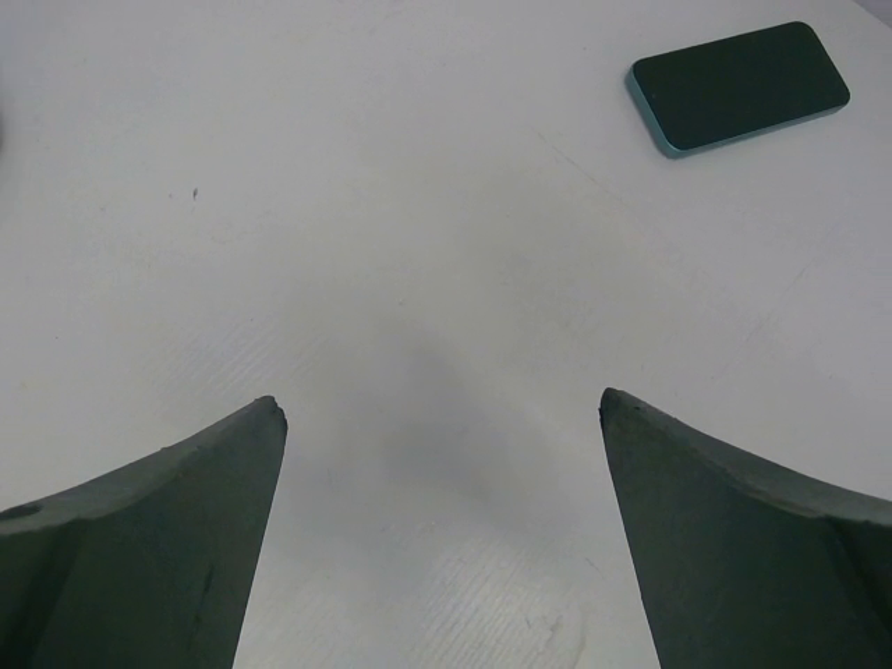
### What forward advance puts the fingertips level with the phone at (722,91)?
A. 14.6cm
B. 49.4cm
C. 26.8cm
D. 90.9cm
C

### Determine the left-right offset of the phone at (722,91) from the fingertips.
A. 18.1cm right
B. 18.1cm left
A

